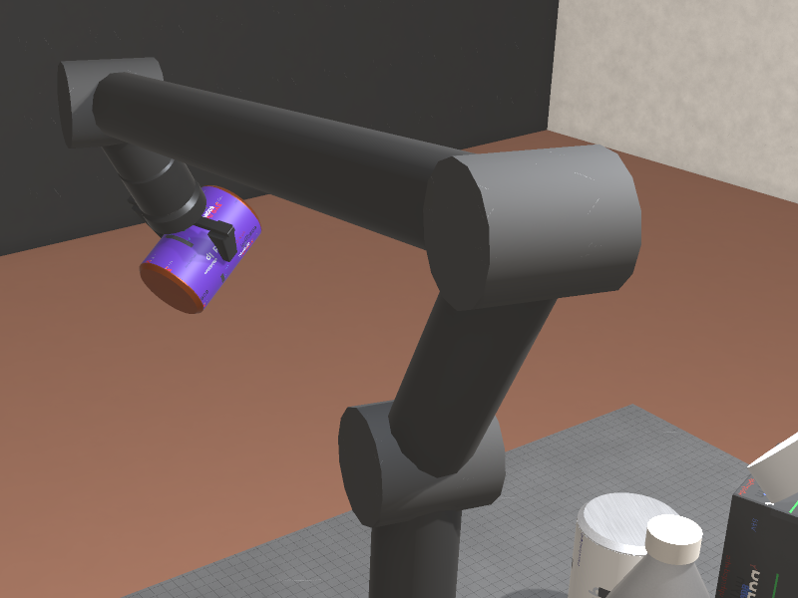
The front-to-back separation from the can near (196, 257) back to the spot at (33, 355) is 204 cm.
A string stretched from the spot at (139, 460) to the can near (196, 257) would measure 168 cm.
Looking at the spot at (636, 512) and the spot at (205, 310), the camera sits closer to the spot at (636, 512).
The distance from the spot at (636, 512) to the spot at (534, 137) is 461 cm.
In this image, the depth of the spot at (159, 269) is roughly 119 cm.
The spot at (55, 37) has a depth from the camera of 375 cm.
